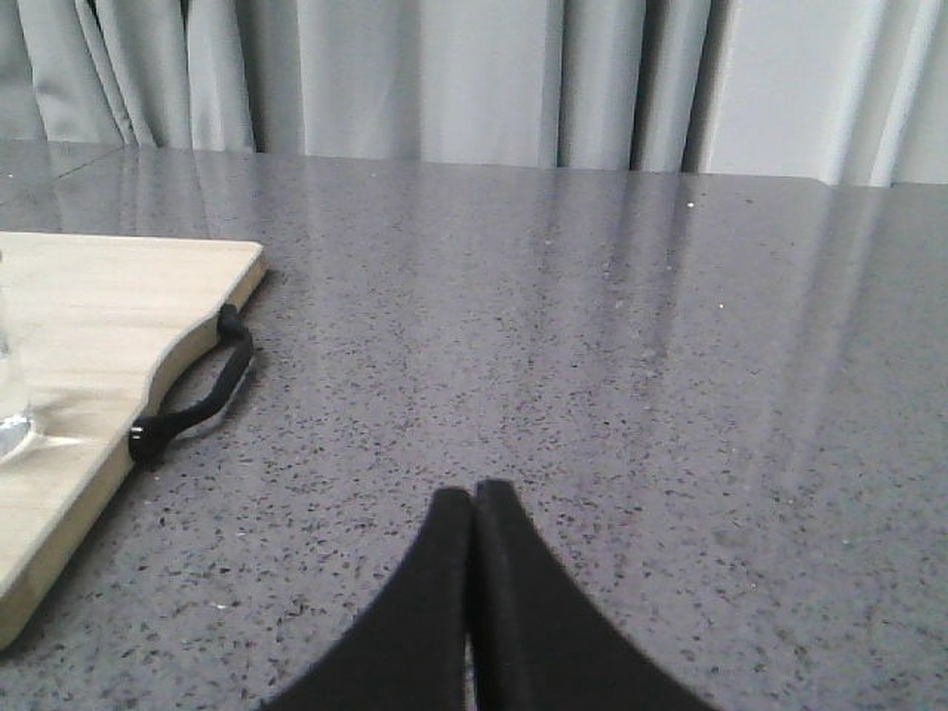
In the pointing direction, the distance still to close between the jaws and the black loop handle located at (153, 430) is 13 centimeters.
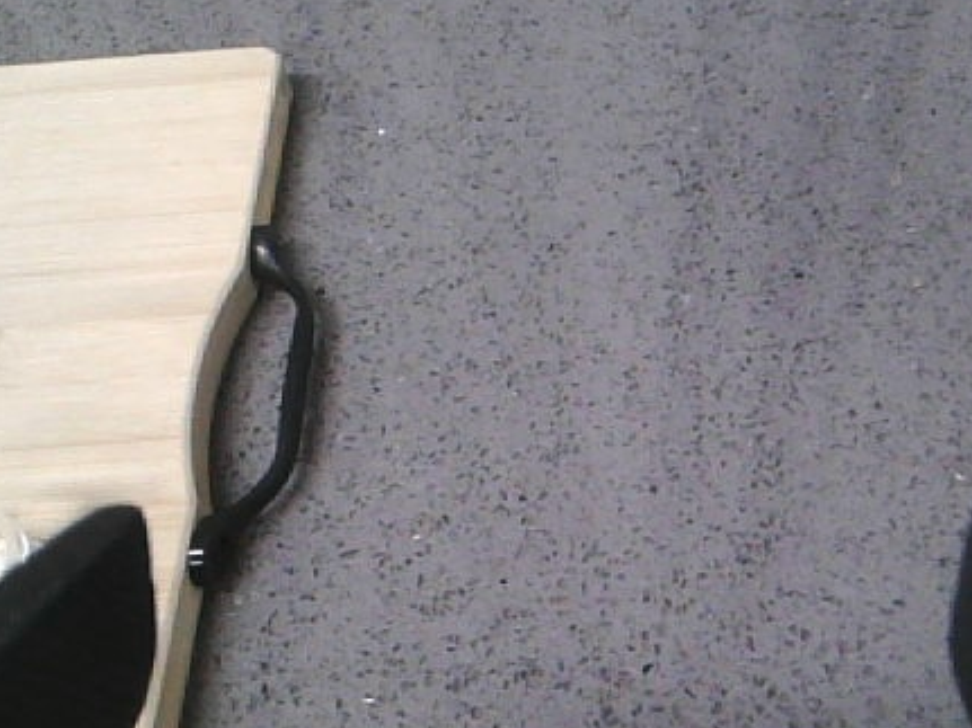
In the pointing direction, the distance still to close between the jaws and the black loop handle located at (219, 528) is 14 centimeters.
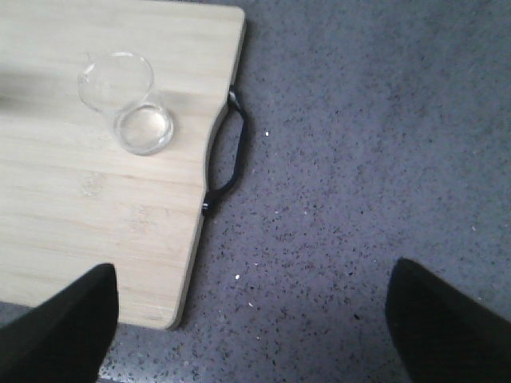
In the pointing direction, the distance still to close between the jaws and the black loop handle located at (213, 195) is 17 centimeters.
